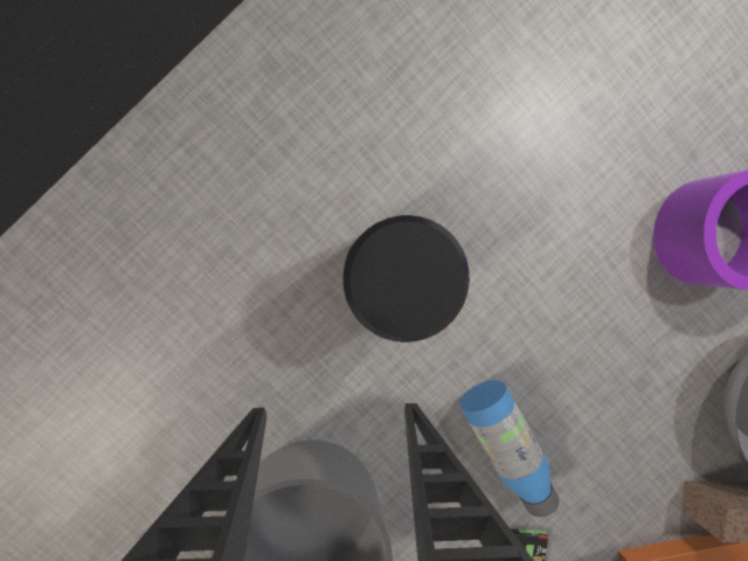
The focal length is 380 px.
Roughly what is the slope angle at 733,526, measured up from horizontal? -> roughly 0°
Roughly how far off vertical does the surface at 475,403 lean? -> roughly 0°
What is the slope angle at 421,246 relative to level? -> roughly 0°
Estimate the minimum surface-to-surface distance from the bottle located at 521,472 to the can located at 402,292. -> roughly 93 mm
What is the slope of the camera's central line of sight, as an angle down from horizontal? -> roughly 84°
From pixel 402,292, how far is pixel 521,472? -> roughly 200 mm
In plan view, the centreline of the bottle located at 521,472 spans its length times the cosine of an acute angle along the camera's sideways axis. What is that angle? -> roughly 60°
